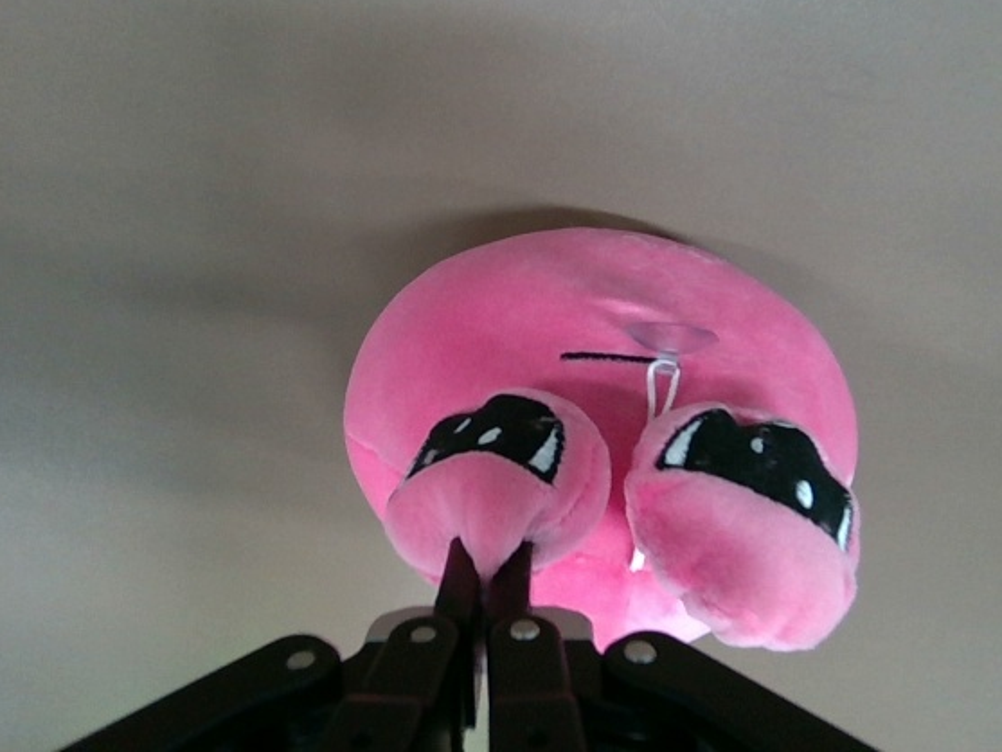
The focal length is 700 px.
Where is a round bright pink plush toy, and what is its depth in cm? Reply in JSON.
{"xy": [594, 396], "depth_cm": 19.7}
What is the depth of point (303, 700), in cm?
10.4
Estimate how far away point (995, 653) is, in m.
0.41
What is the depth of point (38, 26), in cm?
26.5
